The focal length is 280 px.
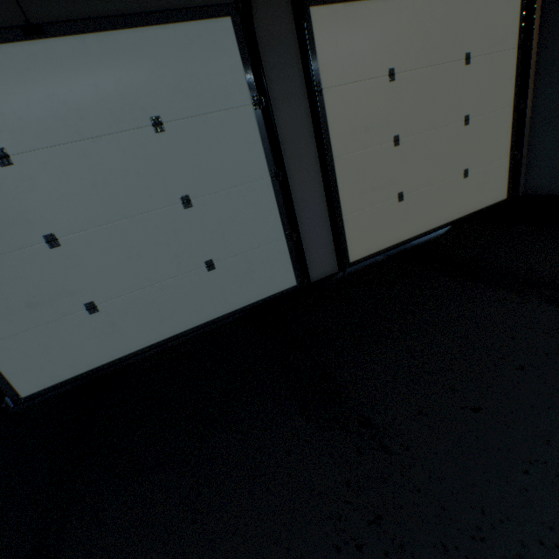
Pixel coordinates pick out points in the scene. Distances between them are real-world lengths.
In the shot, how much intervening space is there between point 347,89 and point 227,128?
1063 millimetres

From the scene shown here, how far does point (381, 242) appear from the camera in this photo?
286cm

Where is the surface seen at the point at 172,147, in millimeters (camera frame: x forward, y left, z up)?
(1940, 743, 919)

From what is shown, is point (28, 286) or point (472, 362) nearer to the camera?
point (472, 362)

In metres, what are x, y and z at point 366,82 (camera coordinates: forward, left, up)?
(2.32, -0.72, 1.64)

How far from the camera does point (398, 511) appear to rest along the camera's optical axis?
0.94 meters

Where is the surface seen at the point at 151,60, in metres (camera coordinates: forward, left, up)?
(1.76, 0.81, 1.38)

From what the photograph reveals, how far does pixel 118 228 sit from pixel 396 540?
2189 millimetres

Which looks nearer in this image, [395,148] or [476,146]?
[395,148]

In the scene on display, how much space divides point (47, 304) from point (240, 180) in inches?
64.0

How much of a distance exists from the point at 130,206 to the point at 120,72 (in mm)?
800

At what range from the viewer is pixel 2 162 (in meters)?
1.64

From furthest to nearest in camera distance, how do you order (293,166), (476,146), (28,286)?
(476,146)
(293,166)
(28,286)

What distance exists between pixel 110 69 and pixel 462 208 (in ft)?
11.3

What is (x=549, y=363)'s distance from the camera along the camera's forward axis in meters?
1.30

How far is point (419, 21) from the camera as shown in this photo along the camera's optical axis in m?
2.34

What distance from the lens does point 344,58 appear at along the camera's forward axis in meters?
2.20

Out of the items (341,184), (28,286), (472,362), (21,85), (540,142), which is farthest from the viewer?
(540,142)

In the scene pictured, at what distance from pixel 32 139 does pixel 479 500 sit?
8.98ft

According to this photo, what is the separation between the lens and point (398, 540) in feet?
2.87

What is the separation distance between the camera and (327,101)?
2.25m

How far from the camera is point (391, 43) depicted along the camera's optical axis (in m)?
2.31
